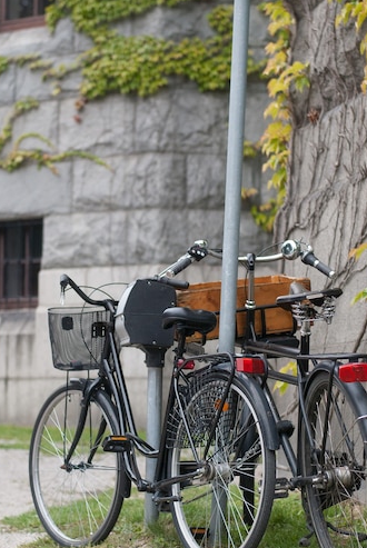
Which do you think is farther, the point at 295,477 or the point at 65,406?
the point at 65,406

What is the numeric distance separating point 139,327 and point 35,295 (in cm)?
1430

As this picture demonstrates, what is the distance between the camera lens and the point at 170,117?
2193cm

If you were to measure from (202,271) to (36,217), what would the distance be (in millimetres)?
2591

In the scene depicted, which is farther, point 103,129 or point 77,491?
point 103,129

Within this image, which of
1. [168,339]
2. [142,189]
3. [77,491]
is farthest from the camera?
[142,189]

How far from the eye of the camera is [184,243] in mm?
21678

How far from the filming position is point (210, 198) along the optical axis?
2185 centimetres

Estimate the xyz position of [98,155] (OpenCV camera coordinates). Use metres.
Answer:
(-0.94, -1.32, 22.49)

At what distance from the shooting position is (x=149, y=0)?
2220cm

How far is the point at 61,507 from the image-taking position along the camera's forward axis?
1119cm

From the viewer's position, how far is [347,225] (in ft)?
38.5

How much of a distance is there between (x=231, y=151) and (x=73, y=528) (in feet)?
7.57

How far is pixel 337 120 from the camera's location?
12.4m

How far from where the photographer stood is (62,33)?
75.7 ft

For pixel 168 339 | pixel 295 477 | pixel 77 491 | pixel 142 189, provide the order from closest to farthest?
pixel 295 477 < pixel 168 339 < pixel 77 491 < pixel 142 189

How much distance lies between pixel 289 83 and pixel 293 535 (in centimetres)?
503

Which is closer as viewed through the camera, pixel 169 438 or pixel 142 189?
pixel 169 438

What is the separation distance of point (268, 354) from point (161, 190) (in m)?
12.9

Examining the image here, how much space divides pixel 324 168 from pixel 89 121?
33.5 feet

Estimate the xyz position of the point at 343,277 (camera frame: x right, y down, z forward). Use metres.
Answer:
(0.92, 0.02, 11.66)

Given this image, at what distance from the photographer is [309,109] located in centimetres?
1324

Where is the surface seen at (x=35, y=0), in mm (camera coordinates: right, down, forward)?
(-1784, -3287, 24421)
